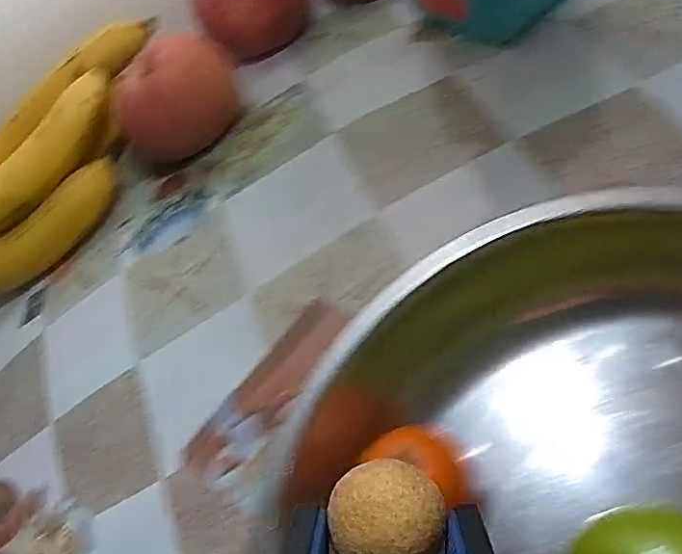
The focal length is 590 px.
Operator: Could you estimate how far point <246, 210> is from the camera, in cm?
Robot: The depth is 29.0 cm.
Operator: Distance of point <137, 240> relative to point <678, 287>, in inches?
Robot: Close to 10.6 in.
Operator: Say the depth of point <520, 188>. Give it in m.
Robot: Around 0.229 m.
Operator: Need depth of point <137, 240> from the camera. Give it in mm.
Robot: Approximately 318 mm.
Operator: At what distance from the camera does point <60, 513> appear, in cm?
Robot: The depth is 25.4 cm.
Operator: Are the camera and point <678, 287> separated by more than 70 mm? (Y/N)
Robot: Y
